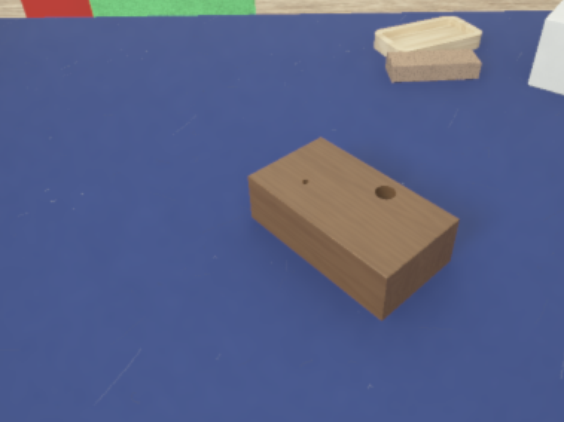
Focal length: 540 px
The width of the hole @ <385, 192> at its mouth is 0.013m.
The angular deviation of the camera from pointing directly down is 48 deg.
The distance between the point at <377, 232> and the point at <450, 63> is 0.255m.
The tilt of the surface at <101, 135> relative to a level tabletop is 0 deg.
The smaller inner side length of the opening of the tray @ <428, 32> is 0.042m.
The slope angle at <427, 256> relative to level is 89 deg.
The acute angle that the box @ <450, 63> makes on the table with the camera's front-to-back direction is 90 deg.
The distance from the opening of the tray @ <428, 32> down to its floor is 0.008m.
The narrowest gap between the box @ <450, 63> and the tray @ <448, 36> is 0.005m.
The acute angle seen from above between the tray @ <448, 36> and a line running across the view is 23 deg.
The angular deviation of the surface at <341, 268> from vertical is 0 deg.
